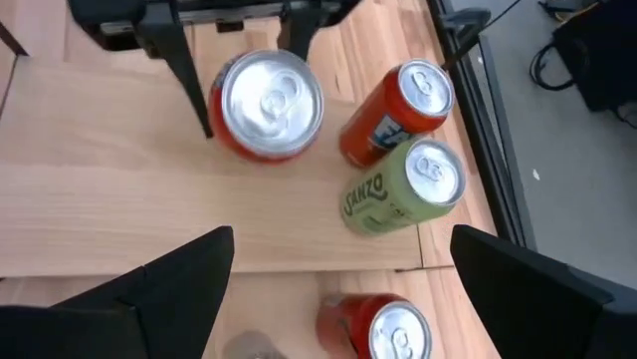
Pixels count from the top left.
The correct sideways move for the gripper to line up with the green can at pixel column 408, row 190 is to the right.
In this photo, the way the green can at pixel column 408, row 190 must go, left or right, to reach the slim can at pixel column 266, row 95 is left.
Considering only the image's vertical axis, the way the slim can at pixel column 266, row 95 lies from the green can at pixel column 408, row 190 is up.
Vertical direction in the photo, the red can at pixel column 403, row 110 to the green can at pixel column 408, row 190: down.
